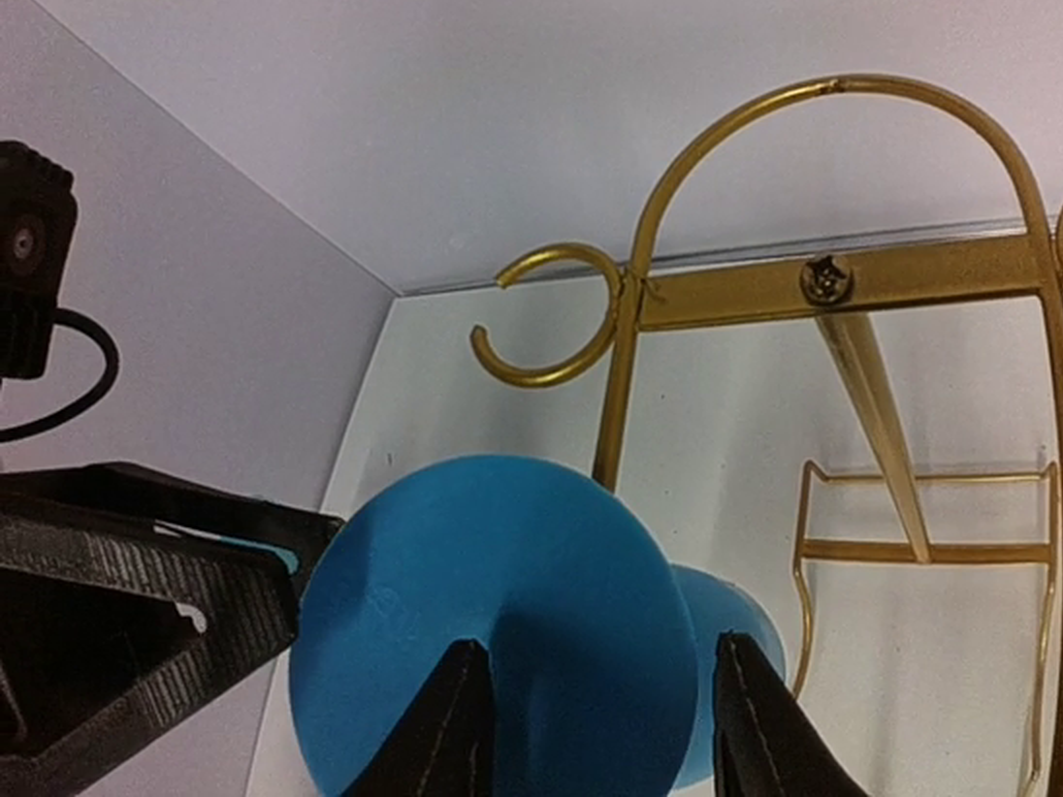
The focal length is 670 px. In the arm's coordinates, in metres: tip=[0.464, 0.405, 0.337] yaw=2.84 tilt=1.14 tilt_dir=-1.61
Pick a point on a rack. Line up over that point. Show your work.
Rack: at (835, 287)
Going straight down, the gripper lands at: (602, 672)
Error right in the picture ≈ 0.046 m
Error up in the picture ≈ 0.058 m
Picture right, in the arm's axes = (cos(yaw), sin(yaw)) = (cos(2.84), sin(2.84)) = (-0.955, 0.297)
Picture up, in the arm's axes = (-sin(yaw), cos(yaw)) = (-0.297, -0.955)
Move = error right * picture right + error up * picture up = 0.046 * (-0.955, 0.297) + 0.058 * (-0.297, -0.955) = (-0.061, -0.042) m
New position = tip + move = (0.464, 0.405) + (-0.061, -0.042) = (0.403, 0.363) m
Length of the move = sqrt((-0.061)^2 + (-0.042)^2) = 0.074 m
Lined up before moving (within 0.02 m)? 0.074 >= 0.02, so no
